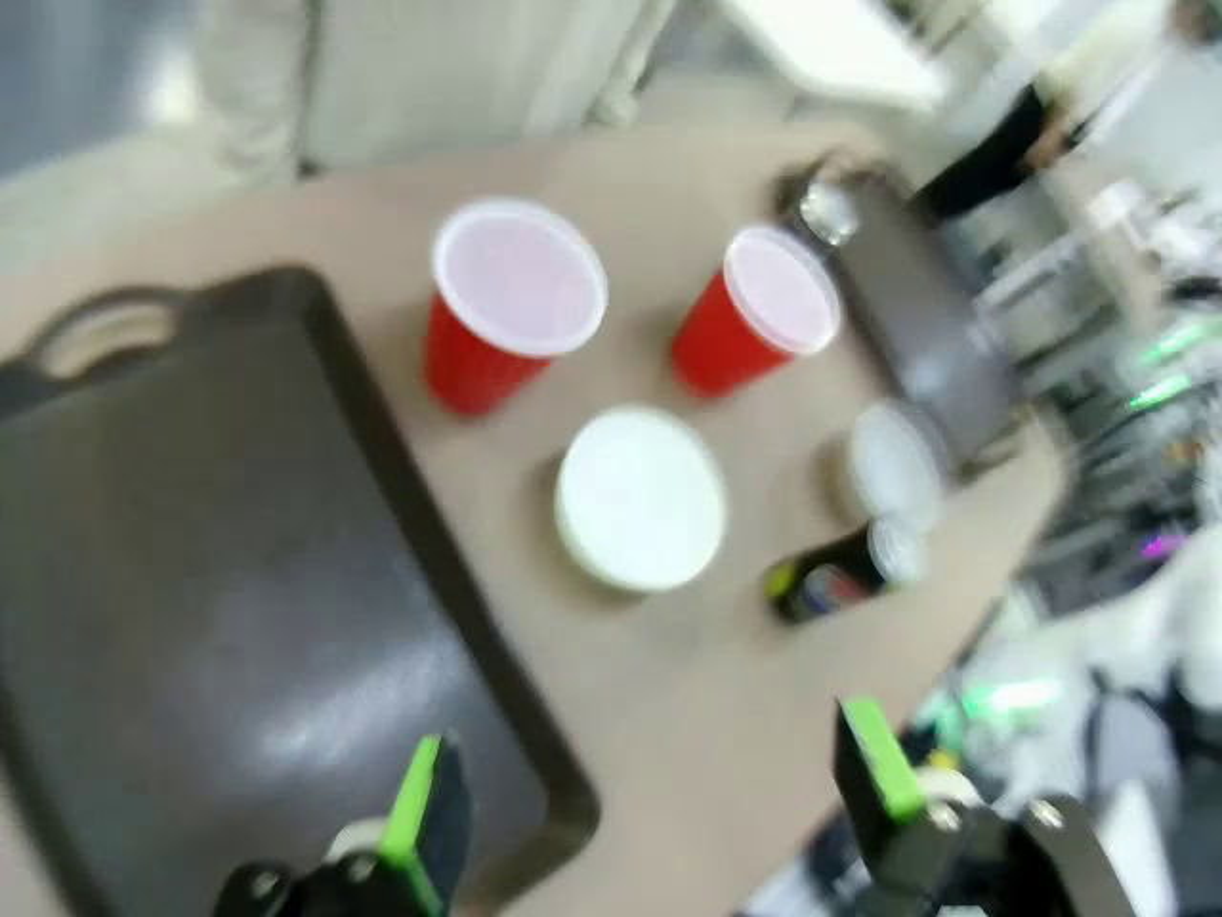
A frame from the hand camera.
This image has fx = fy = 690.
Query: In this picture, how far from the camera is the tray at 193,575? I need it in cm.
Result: 32.2 cm
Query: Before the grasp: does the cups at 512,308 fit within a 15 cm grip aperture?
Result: yes
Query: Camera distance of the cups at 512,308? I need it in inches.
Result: 15.5 in
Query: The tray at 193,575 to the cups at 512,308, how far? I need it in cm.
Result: 23.4 cm
